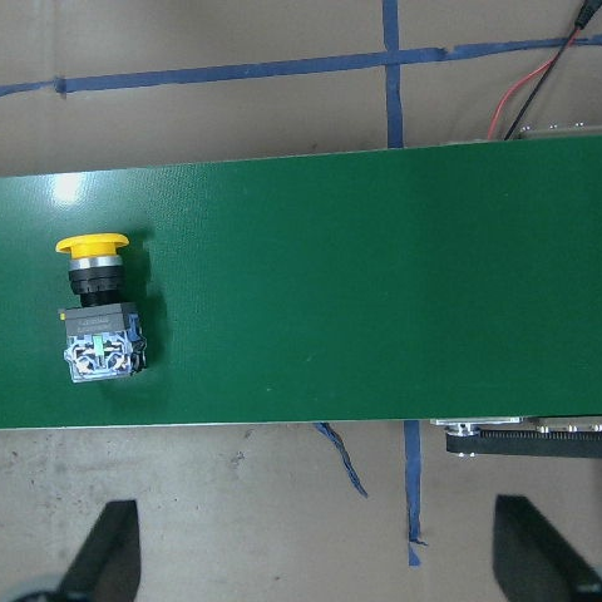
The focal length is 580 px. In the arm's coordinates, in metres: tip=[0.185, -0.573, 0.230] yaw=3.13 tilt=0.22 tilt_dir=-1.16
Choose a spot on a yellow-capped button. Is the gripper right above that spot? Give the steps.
Yellow-capped button: at (87, 245)
Where the gripper would land: (322, 417)
Gap right in the image ≈ -0.124 m
Gap up in the image ≈ 0.106 m
Image right, in the arm's axes = (cos(yaw), sin(yaw)) = (cos(3.13), sin(3.13)) = (-1.000, 0.012)
Image up, in the arm's axes = (-sin(yaw), cos(yaw)) = (-0.012, -1.000)
Move = gap right · image right + gap up · image up = -0.124 · (-1.000, 0.012) + 0.106 · (-0.012, -1.000) = (0.123, -0.107) m
Goal = tip + move = (0.185, -0.573) + (0.123, -0.107) = (0.308, -0.680) m
Length of the move = √(0.123² + (-0.107)²) = 0.163 m
Lined up (within 0.02 m)? 0.163 ≥ 0.02, so no
